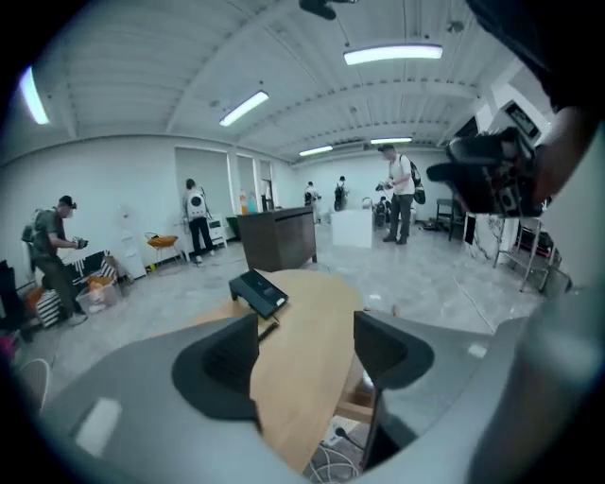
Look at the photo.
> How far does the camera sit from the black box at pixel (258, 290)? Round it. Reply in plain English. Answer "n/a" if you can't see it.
0.5 m from the camera.
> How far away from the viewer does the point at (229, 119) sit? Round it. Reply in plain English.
Somewhere near 1.9 m.
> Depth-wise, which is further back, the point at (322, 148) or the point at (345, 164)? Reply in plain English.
the point at (345, 164)
